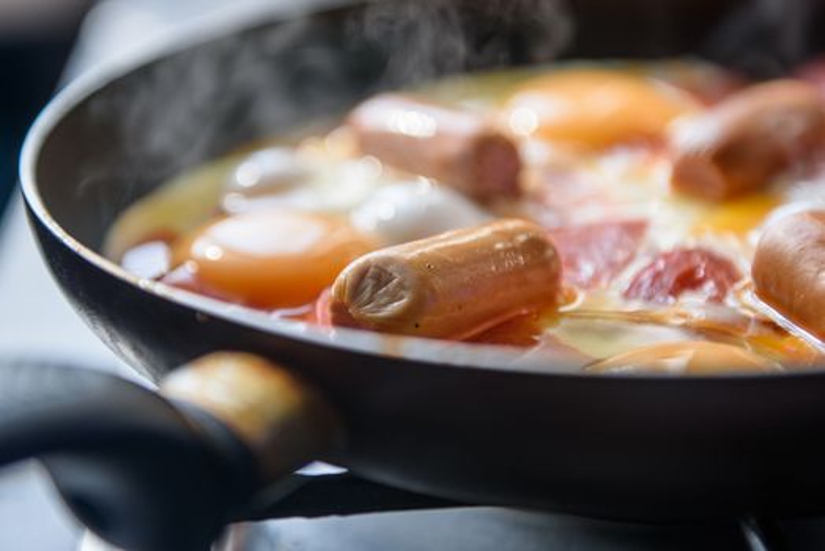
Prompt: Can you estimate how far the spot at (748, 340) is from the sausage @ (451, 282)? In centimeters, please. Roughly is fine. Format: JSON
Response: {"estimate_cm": 7}

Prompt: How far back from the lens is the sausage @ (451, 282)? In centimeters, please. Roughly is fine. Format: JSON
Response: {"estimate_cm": 40}

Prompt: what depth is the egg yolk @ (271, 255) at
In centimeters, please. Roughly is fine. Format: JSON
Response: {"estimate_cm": 45}

